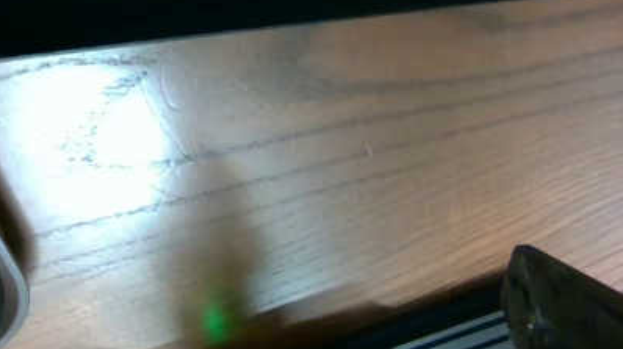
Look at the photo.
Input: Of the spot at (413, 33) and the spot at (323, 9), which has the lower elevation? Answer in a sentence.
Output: The spot at (413, 33) is lower.
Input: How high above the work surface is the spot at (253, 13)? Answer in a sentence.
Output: It's 2.8 cm up.
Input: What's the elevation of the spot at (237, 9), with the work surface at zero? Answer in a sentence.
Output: Its height is 2.4 cm.
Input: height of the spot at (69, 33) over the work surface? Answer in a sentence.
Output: Its height is 2.8 cm.
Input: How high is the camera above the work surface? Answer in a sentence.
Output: It's 19.2 cm up.
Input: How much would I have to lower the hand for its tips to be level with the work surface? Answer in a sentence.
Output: The tips are 12.7 cm up.
